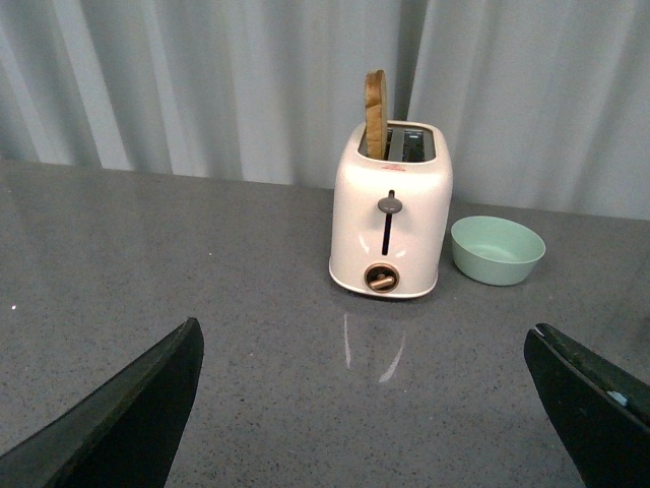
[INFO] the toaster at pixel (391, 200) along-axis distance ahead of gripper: 28.3 cm
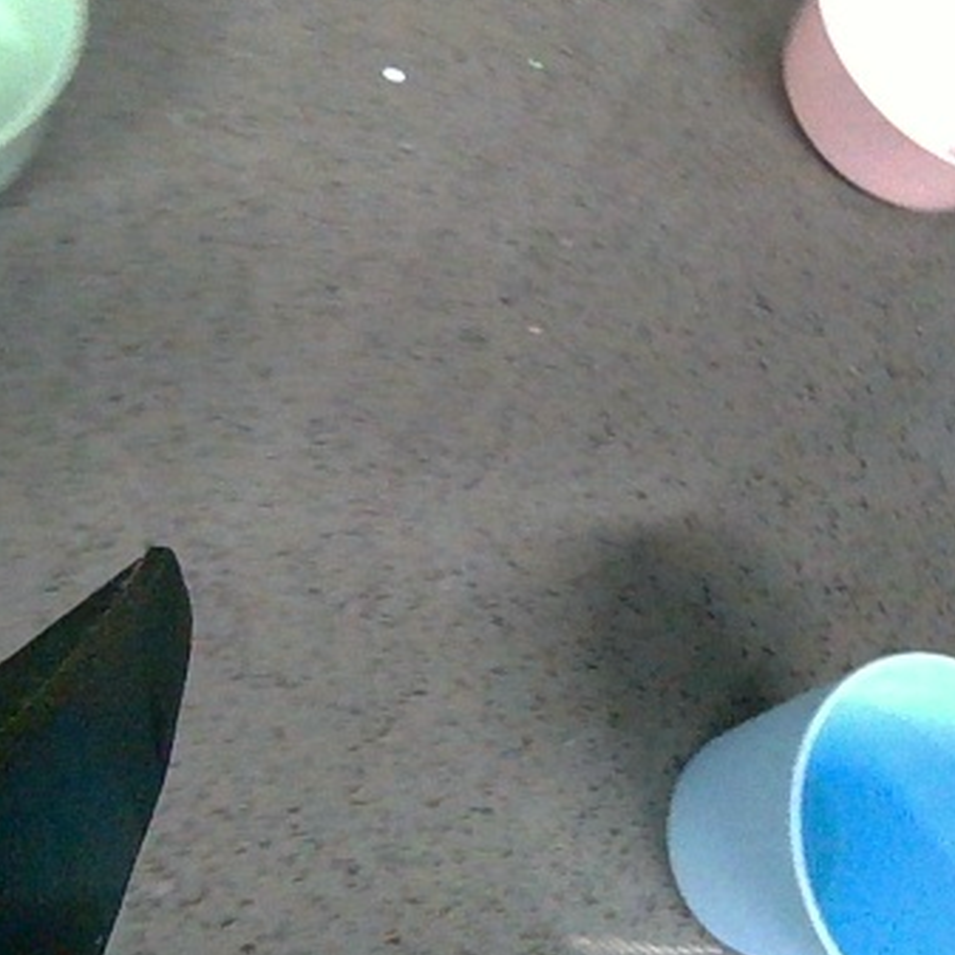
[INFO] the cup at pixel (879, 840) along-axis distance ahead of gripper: 11.0 cm
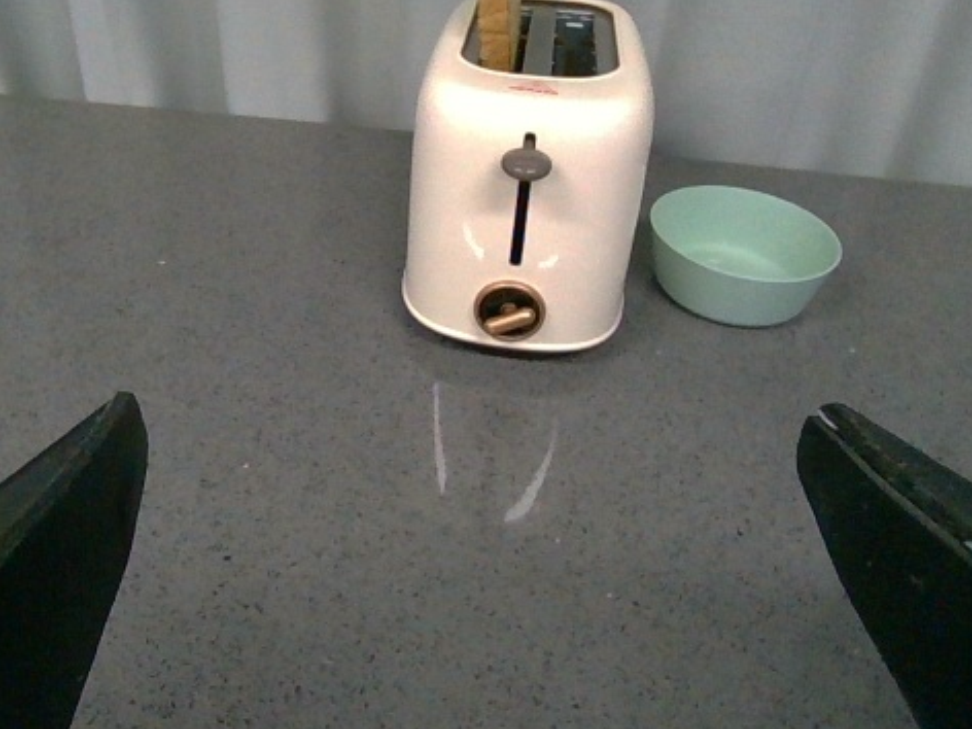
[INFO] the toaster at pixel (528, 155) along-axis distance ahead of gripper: 28.4 cm
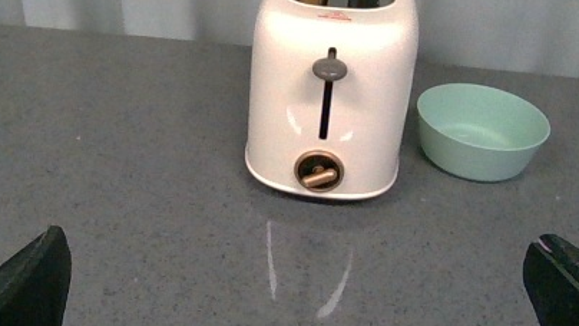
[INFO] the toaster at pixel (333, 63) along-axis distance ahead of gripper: 28.4 cm
